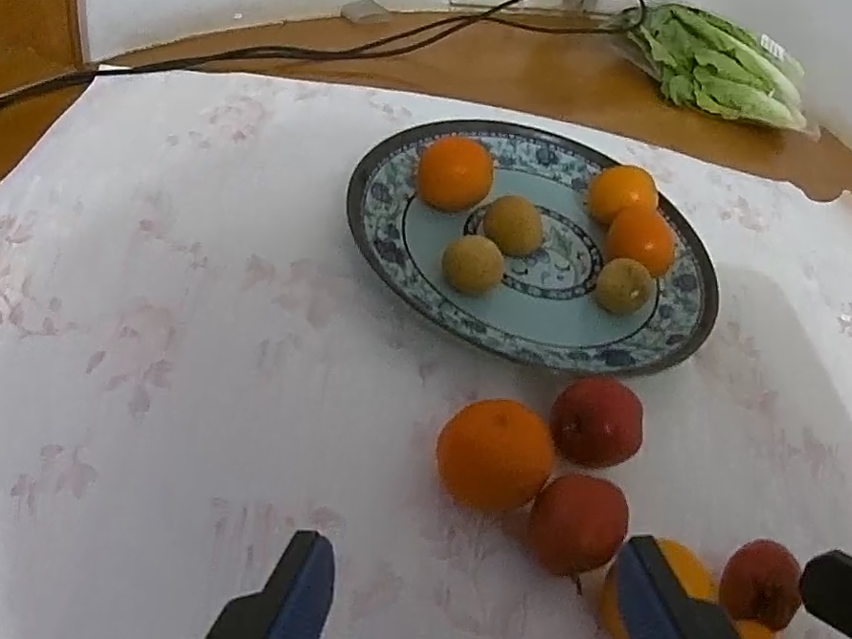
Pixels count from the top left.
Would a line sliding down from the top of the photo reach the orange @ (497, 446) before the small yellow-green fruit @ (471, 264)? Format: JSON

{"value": "no"}

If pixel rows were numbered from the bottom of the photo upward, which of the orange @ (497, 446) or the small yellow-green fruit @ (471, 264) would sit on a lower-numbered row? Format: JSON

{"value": "the orange"}

